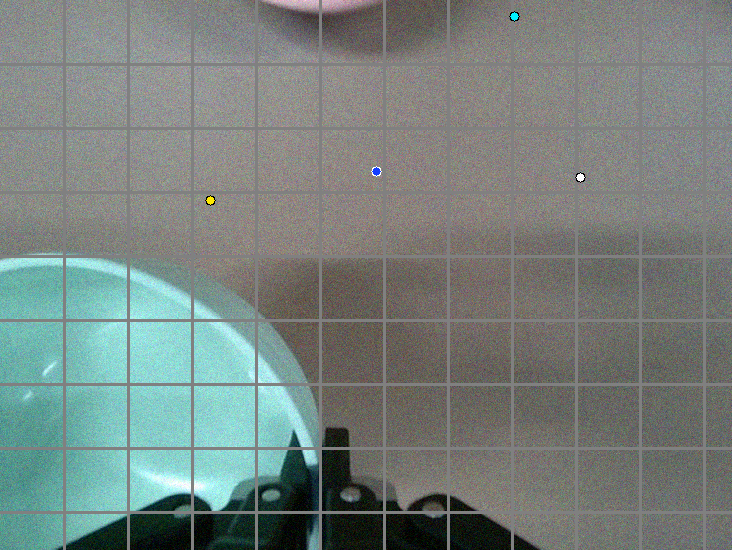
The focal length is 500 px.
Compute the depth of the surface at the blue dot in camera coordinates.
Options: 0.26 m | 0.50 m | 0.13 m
0.26 m
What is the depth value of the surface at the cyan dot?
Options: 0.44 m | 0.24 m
0.24 m
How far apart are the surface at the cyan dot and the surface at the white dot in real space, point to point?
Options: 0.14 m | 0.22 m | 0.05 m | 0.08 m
0.08 m
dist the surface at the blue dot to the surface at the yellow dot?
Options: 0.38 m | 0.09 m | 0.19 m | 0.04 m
0.09 m
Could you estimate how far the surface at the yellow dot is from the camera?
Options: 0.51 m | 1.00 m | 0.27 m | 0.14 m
0.27 m
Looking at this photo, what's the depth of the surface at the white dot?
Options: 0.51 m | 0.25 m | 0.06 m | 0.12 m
0.25 m
